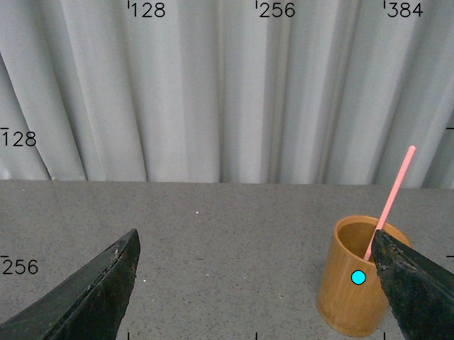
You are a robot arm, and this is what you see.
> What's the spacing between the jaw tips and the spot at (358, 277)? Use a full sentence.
Right now, the spot at (358, 277) is 25.6 cm from the gripper tips.
